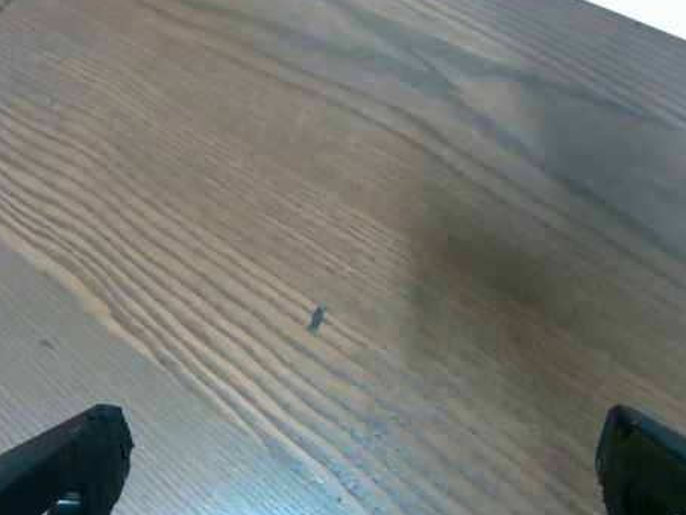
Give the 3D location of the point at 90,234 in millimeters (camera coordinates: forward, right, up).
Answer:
(325, -165, 15)

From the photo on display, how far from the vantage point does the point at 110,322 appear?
0.994 feet

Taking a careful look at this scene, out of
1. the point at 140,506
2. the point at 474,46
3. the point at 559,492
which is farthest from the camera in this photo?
the point at 474,46

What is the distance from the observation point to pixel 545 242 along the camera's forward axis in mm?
287

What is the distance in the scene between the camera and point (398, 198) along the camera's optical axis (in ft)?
1.007

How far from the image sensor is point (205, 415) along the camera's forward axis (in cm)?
27.9

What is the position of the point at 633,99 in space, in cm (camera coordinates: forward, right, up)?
(31.0, 18.6, 10.1)

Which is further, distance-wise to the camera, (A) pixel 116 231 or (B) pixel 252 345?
(A) pixel 116 231

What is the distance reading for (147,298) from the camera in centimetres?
30.5

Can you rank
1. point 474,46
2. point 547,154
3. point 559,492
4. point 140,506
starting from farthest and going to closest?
point 474,46 > point 547,154 > point 140,506 > point 559,492

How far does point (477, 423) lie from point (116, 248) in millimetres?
244

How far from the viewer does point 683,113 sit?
0.993ft

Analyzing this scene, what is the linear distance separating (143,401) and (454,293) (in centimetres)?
19.0

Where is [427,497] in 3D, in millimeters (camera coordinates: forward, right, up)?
(252, 43, -124)

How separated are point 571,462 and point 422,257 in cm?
13.4

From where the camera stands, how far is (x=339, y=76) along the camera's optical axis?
34.2 cm

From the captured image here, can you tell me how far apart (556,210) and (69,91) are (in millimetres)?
351

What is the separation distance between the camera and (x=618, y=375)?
259 millimetres

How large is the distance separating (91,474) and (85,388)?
236 mm

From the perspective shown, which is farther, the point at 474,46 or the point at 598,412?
the point at 474,46

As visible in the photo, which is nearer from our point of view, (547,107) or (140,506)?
(140,506)

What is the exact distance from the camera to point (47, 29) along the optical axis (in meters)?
0.389

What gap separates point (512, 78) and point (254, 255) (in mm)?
206
